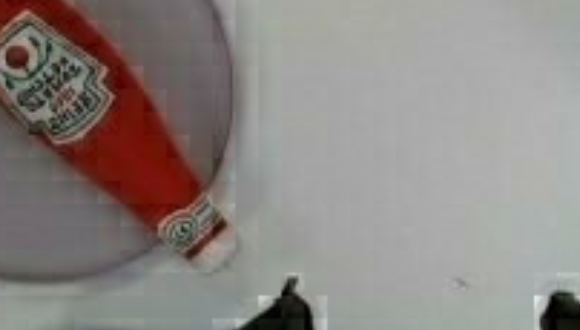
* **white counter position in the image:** (440, 93)
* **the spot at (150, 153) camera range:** 517 millimeters.
